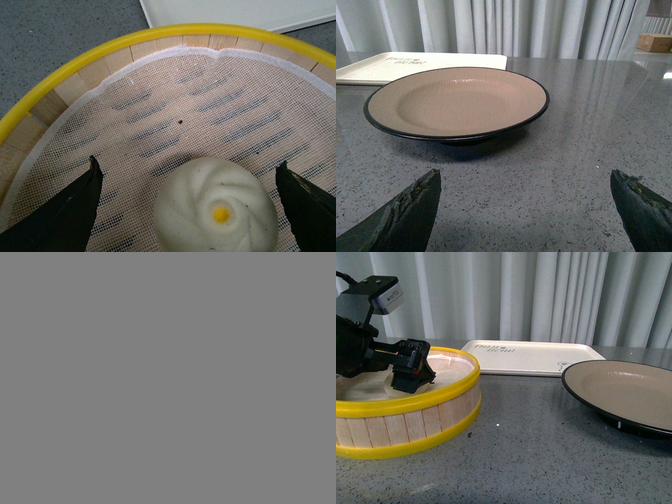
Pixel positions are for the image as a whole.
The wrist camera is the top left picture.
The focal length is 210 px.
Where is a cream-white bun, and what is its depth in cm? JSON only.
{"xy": [215, 212], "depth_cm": 7.9}
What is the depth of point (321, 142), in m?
0.13
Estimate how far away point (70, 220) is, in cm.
7.2
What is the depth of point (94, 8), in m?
0.24
